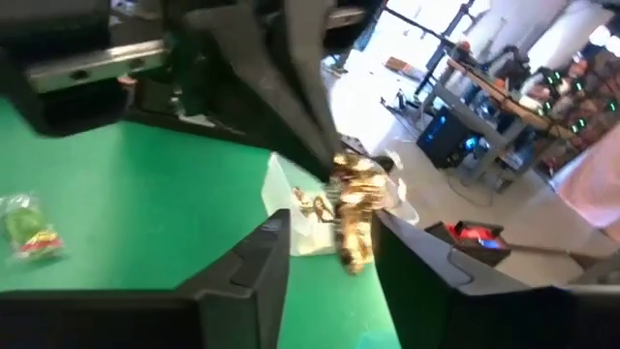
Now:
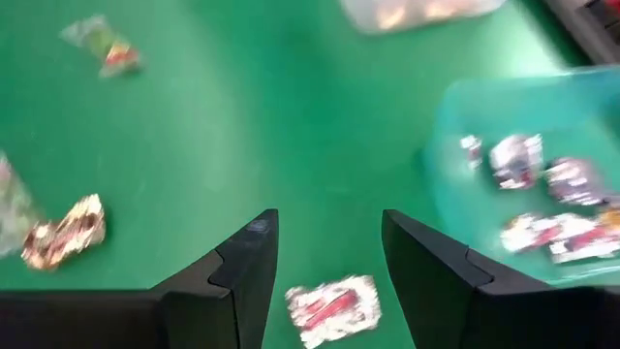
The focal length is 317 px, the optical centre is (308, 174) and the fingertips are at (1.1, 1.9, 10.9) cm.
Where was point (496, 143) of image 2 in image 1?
out of view
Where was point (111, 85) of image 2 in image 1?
[19, 271]
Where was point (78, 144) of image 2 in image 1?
out of view
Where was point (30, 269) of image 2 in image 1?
out of view
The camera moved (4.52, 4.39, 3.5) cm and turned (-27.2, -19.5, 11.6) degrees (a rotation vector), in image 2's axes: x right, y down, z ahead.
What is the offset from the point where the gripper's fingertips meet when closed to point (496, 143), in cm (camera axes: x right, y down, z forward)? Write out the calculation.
In image 1: out of view, so can't triangulate
Depth ≈ 25.4 cm
Right of the camera ≈ 15.2 cm
Down from the camera ≈ -2.4 cm
Offset = (right, down, depth) − fingertips = (15.2, -2.4, 25.4) − (1.1, 1.9, 10.9) = (14.1, -4.3, 14.5) cm
Would the fingertips close on that exact spot? no
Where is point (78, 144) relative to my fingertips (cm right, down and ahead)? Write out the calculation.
In image 1: out of view, so can't triangulate
Depth ≈ 23.4 cm
Right of the camera ≈ -17.2 cm
Down from the camera ≈ -2.2 cm
Offset = (right, down, depth) − fingertips = (-17.2, -2.2, 23.4) − (1.1, 1.9, 10.9) = (-18.3, -4.1, 12.5) cm
Would the fingertips close on that exact spot? no
